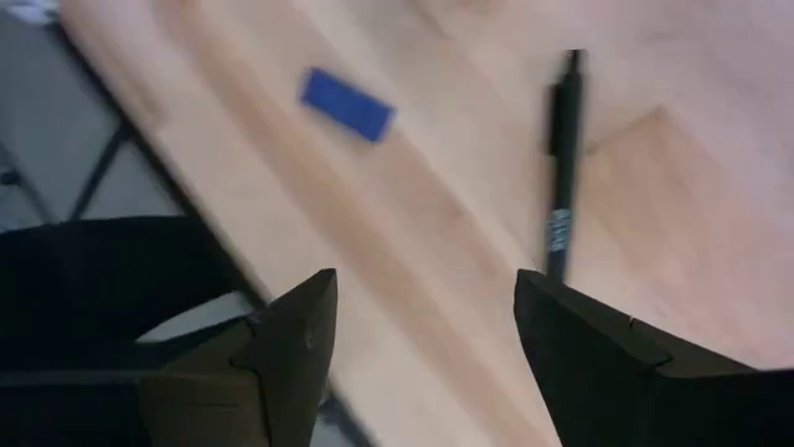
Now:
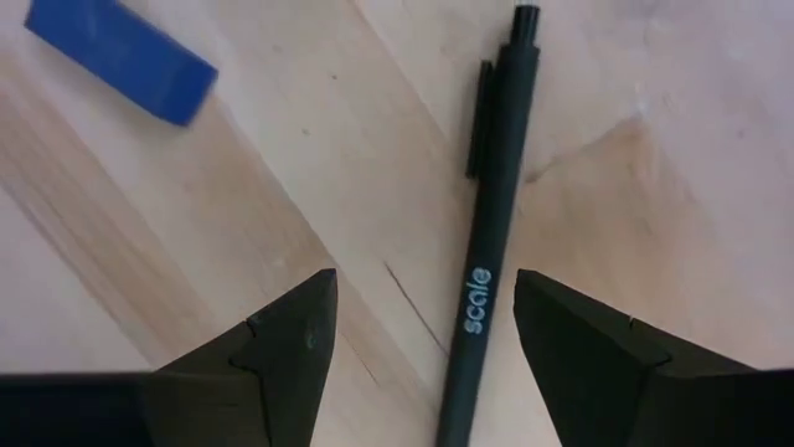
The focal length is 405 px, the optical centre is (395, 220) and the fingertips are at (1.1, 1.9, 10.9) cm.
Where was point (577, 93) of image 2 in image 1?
[617, 94]
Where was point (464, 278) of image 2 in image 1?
[548, 218]
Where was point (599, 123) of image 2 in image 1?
[634, 111]
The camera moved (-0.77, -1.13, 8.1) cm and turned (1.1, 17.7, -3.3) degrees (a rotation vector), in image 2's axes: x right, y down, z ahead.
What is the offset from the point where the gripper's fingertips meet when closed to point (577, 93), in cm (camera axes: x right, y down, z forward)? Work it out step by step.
Match in image 1: (617, 94)
Lens distortion: small
With the camera's turn undone = (617, 94) rotated by (-1.1, -17.7, 3.3) degrees = (479, 124)
Shift in x = 479 - 577 = -98 px
Pixels from centre = 479 - 395 = 84 px
Depth = (focal length · move right - pixels from centre · move ahead) / shift = (405 · (-0.77) - 84 · 8.1) / (-98) = (-311.85 - 680.4) / (-98) = -992.25 / (-98) = 10.1 cm
Right of the camera = (x - centre x) · depth / focal length = (577 - 395) · 10.1 / 405 = 4.5 cm
Down from the camera = (y - centre y) · depth / focal length = (93 - 220) · 10.1 / 405 = -3.2 cm
Offset = (right, down, depth) - fingertips = (4.5, -3.2, 10.1) - (1.1, 1.9, 10.9) = (3.4, -5.1, -0.8) cm
Between the fingers? no
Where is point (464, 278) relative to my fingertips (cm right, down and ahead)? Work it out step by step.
Match in image 1: (548, 218)
Lens distortion: small
With the camera's turn undone = (548, 218) rotated by (-1.1, -17.7, 3.3) degrees = (416, 230)
Shift in x = 416 - 464 = -48 px
Pixels from centre = 416 - 395 = 21 px
Depth = (focal length · move right - pixels from centre · move ahead) / shift = (405 · (-0.77) - 21 · 8.1) / (-48) = (-311.85 - 170.1) / (-48) = -481.95 / (-48) = 10.0 cm
Right of the camera = (x - centre x) · depth / focal length = (464 - 395) · 10.0 / 405 = 1.7 cm
Down from the camera = (y - centre y) · depth / focal length = (278 - 220) · 10.0 / 405 = 1.4 cm
Offset = (right, down, depth) - fingertips = (1.7, 1.4, 10.0) - (1.1, 1.9, 10.9) = (0.6, -0.5, -0.9) cm
Between the fingers? yes
